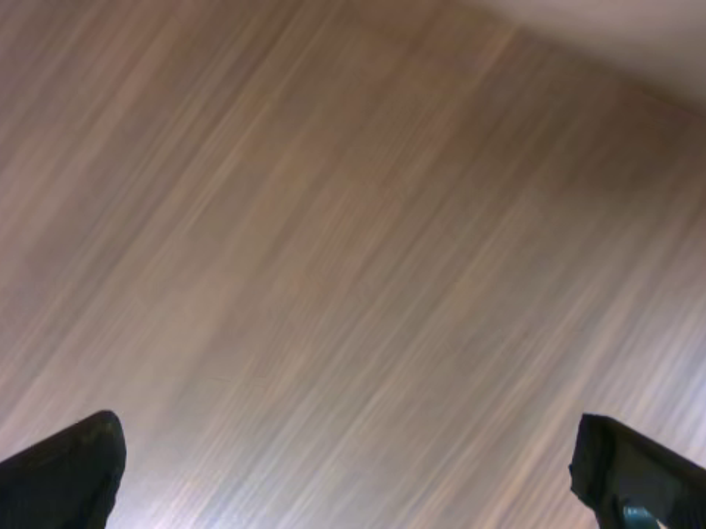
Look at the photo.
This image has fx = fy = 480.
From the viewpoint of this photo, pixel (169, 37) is 0.311 m away.
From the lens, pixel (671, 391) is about 0.224 m away.
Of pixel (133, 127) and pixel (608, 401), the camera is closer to pixel (608, 401).
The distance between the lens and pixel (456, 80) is 0.267 m.
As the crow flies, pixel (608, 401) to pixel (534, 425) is 0.037 m.
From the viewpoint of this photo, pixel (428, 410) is 0.244 m away.
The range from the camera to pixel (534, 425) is 0.233 m.
